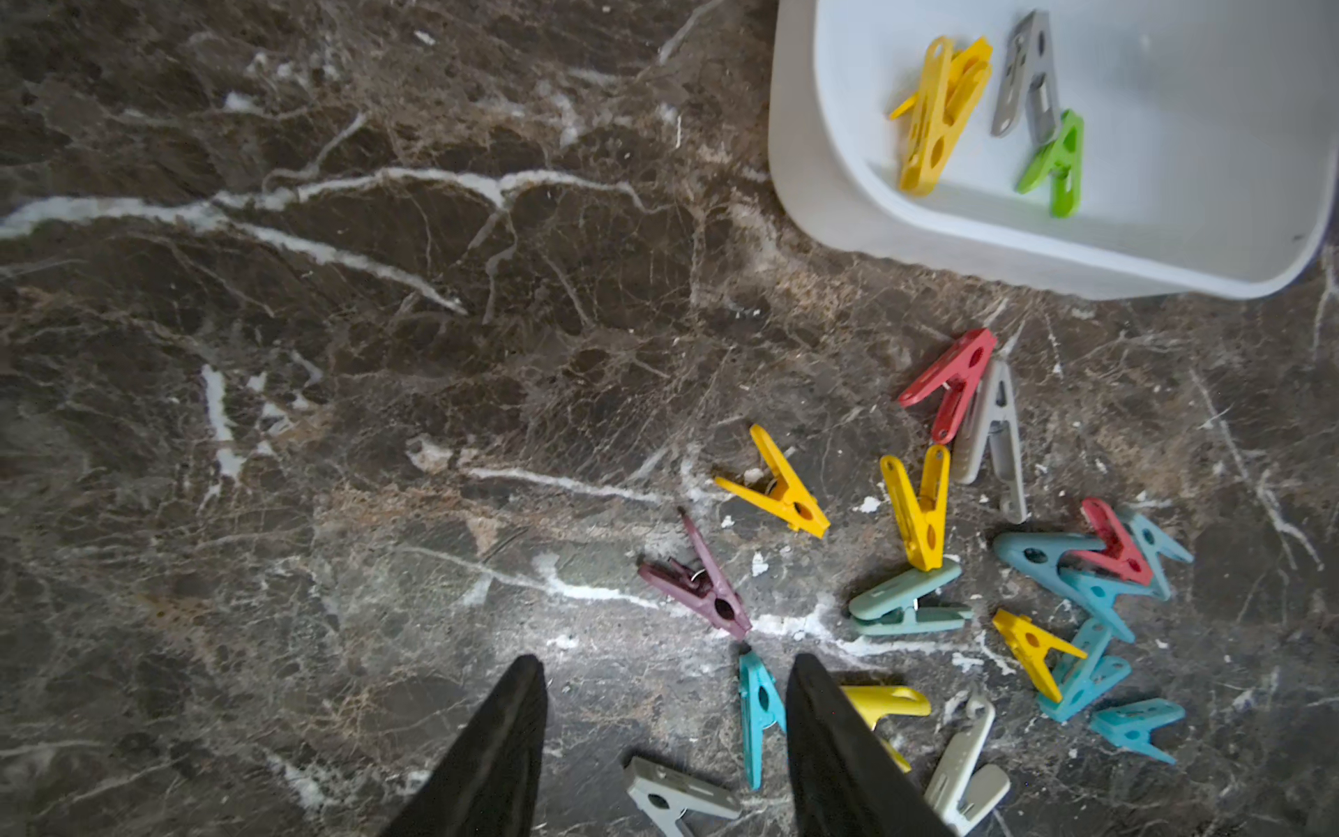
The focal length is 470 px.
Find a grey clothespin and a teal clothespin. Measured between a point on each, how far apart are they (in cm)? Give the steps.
Grey clothespin: pixel (992, 420), depth: about 22.8 cm
Teal clothespin: pixel (1123, 725), depth: about 25.9 cm
Difference across the image: about 18.5 cm
Depth difference = 25.9 - 22.8 = 3.1 cm
Straight-line distance = sqrt(difference across the image^2 + depth difference^2) = sqrt(18.5^2 + 3.1^2) = 18.8 cm
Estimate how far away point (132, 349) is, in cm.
16.4
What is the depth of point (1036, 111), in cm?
23.4
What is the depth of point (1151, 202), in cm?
25.1
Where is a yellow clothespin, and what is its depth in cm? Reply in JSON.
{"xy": [792, 503], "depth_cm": 20.8}
